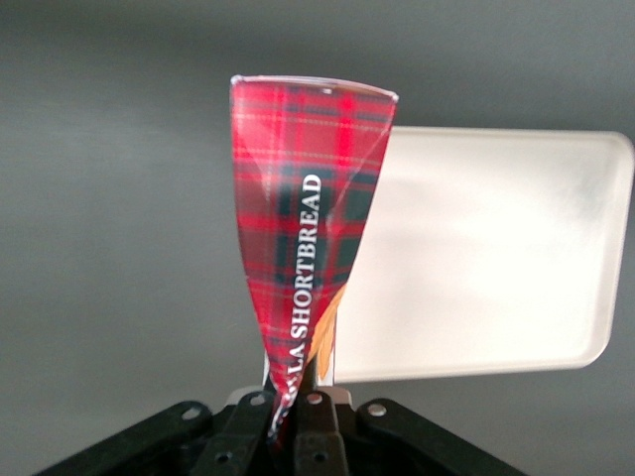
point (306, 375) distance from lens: 13.2cm
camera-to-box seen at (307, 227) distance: 10.4cm
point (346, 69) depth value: 37.4cm
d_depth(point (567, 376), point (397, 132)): 7.7cm
